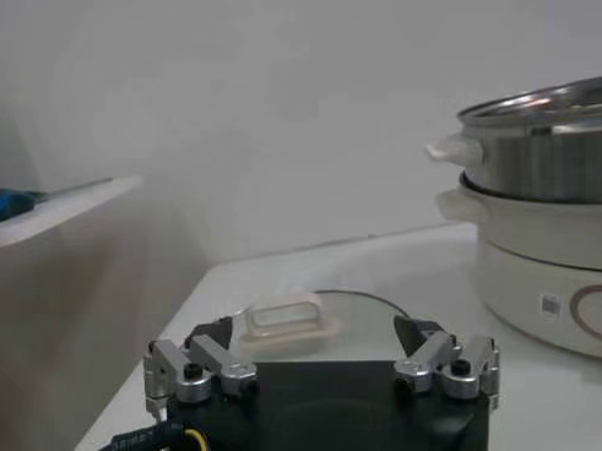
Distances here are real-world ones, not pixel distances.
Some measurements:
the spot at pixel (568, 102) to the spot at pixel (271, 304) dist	44.3 centimetres
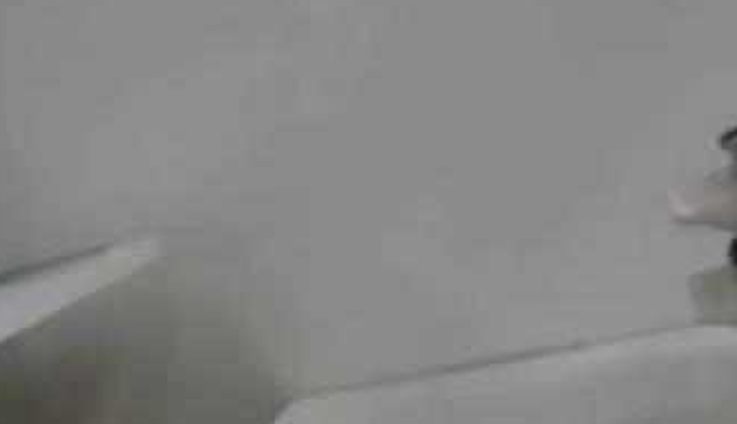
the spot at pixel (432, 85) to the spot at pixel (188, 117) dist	25.5 centimetres
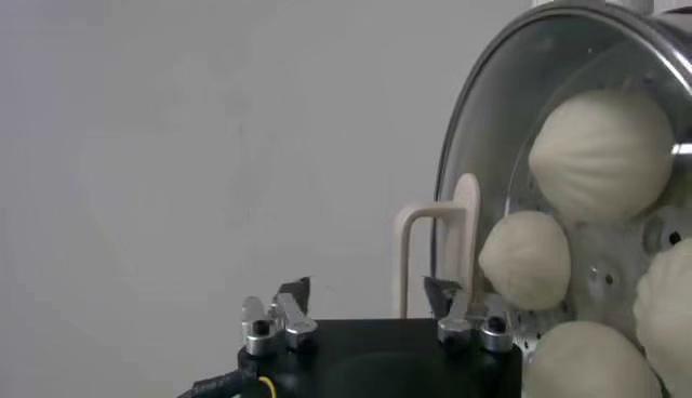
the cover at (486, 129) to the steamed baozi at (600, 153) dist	11.3 centimetres
